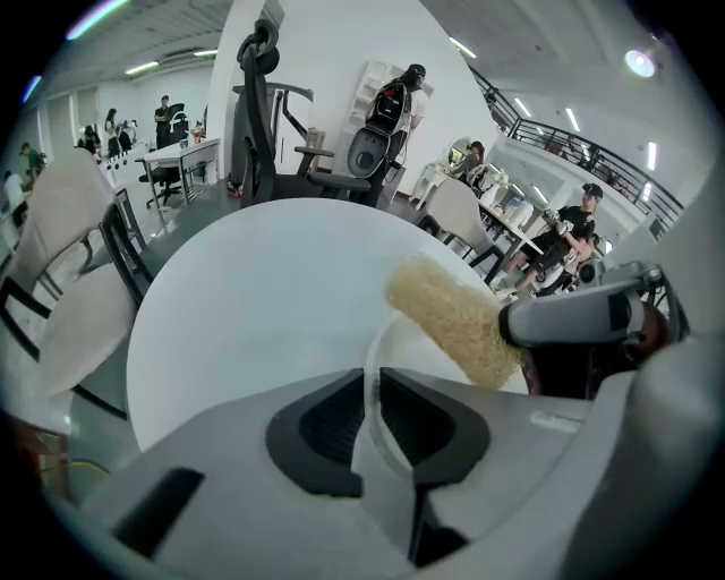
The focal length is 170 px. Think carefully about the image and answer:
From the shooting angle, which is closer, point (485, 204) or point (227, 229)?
point (227, 229)

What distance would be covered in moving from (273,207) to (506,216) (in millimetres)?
1256

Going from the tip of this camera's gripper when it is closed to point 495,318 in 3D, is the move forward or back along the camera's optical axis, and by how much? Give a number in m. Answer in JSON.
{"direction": "back", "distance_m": 0.026}

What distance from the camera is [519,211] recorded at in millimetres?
784

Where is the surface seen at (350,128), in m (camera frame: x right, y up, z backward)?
(-0.226, 2.054, -1.727)

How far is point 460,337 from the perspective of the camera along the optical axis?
0.092 metres

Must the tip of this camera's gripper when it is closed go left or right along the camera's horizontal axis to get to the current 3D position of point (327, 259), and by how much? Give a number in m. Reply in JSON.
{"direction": "left", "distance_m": 0.057}

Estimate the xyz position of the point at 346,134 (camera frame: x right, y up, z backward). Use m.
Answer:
(-0.263, 1.831, -1.625)

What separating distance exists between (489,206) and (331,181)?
119.8 cm

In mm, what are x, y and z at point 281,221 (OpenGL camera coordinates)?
(-123, 95, -219)

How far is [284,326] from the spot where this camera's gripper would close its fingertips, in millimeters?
88

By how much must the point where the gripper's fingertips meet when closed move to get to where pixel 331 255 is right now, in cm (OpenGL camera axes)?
(-5.5, 9.5, -10.2)

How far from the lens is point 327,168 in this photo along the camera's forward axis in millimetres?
2175

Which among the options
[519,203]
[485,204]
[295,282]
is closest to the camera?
[295,282]

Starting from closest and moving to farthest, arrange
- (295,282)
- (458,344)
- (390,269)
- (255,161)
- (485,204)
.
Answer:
(458,344), (295,282), (390,269), (255,161), (485,204)

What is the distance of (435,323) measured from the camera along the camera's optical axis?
10.0 centimetres

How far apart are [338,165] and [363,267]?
7.498 ft

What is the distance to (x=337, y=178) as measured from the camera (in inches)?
21.44

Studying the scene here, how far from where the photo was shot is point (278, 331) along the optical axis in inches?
5.29

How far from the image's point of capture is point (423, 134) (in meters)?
1.965

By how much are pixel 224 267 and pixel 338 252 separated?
134 millimetres

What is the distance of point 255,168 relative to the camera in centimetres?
53.8

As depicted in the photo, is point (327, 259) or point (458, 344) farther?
point (327, 259)

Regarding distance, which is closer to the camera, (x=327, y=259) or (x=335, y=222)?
(x=327, y=259)

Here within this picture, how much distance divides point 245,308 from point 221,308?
0.88 inches

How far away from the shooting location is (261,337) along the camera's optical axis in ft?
0.411

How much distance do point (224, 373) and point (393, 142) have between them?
191.4cm
